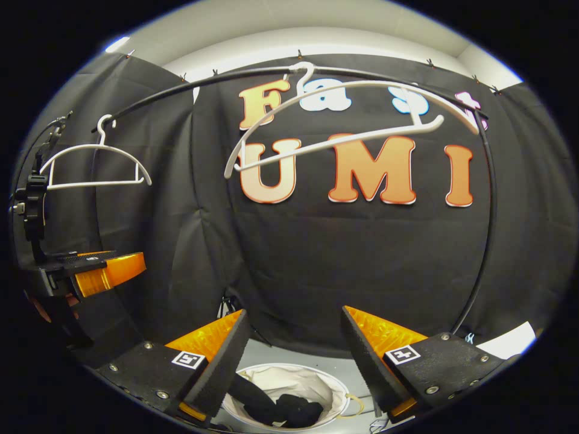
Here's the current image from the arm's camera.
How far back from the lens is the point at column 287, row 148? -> 84.8 centimetres
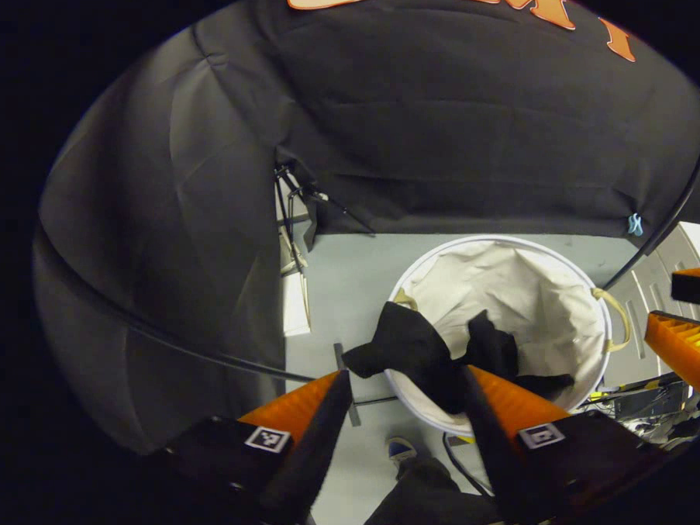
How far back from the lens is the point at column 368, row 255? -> 107.8 centimetres
